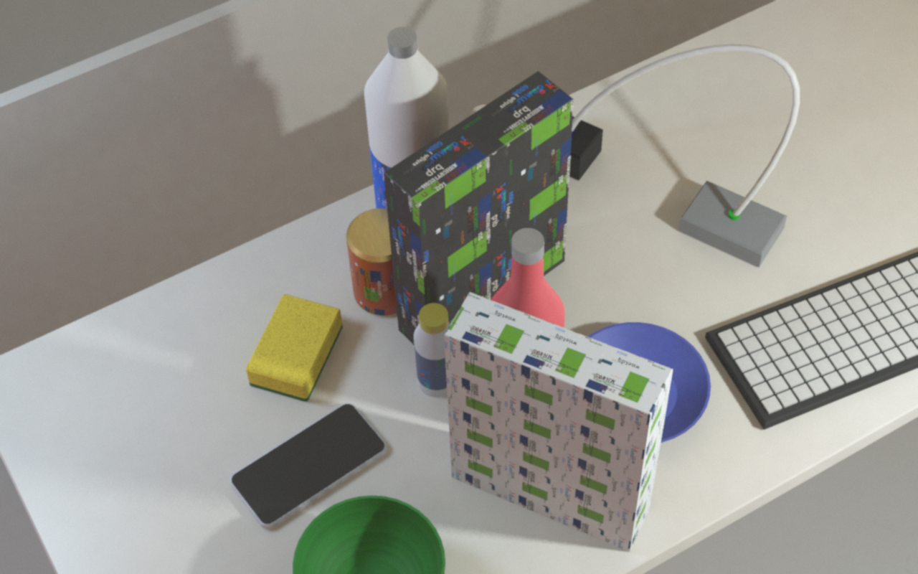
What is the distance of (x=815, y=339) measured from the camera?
1684 mm

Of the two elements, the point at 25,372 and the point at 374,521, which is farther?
the point at 25,372

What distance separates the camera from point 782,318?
170.1 centimetres

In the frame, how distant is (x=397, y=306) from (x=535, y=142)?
254 mm

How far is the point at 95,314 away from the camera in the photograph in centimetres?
174.2

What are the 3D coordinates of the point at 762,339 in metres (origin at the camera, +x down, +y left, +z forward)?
(0.057, -0.332, 1.683)

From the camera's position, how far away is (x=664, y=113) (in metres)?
1.903

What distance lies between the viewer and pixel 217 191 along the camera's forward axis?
2.088 m

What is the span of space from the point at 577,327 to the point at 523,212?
16.5cm

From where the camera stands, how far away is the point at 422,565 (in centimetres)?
153.1

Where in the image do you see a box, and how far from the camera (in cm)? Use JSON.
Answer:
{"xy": [480, 199], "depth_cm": 155.0}

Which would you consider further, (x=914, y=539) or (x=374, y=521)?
(x=914, y=539)

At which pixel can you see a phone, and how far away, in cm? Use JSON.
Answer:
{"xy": [308, 465], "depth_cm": 161.2}

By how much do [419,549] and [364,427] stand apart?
164mm

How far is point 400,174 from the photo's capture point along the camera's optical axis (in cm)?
149.6

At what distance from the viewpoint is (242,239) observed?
218.9 centimetres

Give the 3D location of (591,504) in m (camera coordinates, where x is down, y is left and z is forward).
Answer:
(0.215, -0.131, 1.514)

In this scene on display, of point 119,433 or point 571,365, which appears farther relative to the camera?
point 119,433

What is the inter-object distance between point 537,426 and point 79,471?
0.512 meters
